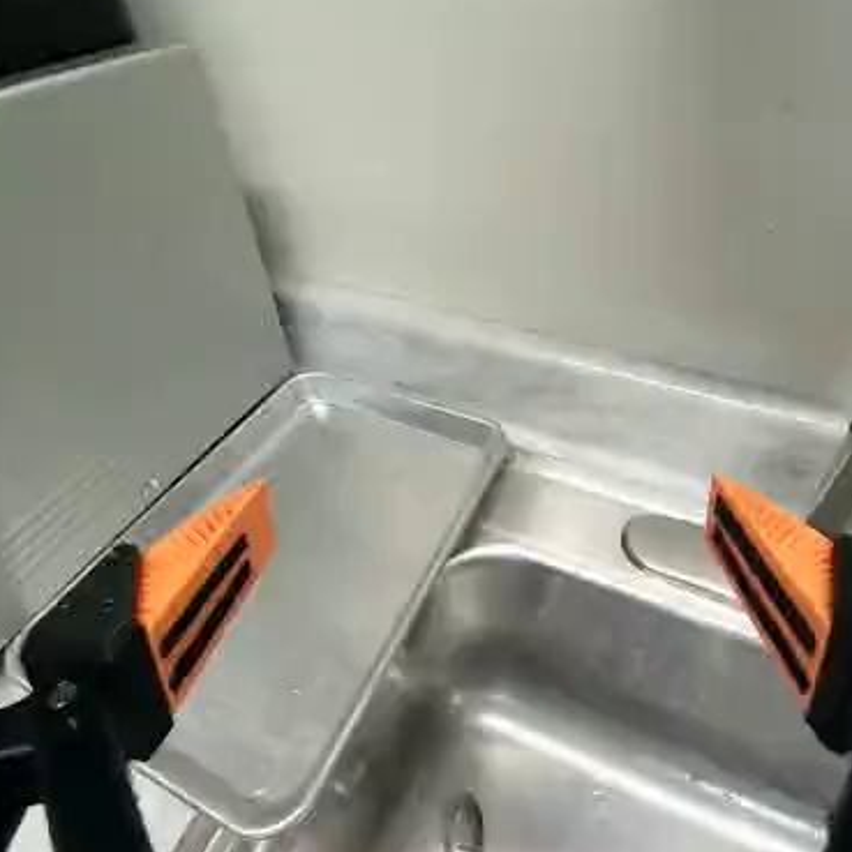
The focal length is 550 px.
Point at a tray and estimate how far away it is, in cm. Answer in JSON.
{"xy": [379, 476], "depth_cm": 47.7}
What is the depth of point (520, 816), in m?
0.45
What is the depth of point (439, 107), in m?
0.40
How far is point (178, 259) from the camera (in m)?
0.39
